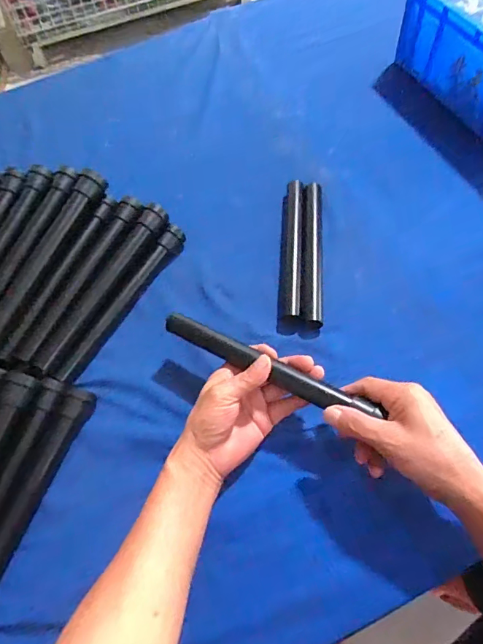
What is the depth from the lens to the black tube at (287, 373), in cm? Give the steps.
Opposite edges: (167, 317), (386, 418)
True size parallel to the image plane: about 24.6 cm
Apparent size = sqrt((386 - 167)^2 + (418 - 317)^2) = 241 px
Focal length: about 430 px
Distance from the camera = focal length * true size / apparent size = 430 * 24.6 / 241 = 43.9 cm
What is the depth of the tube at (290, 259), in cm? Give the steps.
Opposite edges: (292, 180), (288, 322)
True size parallel to the image plane: about 18.9 cm
Apparent size = sqrt((292 - 288)^2 + (322 - 180)^2) = 142 px
Distance from the camera = focal length * true size / apparent size = 430 * 18.9 / 142 = 57.2 cm
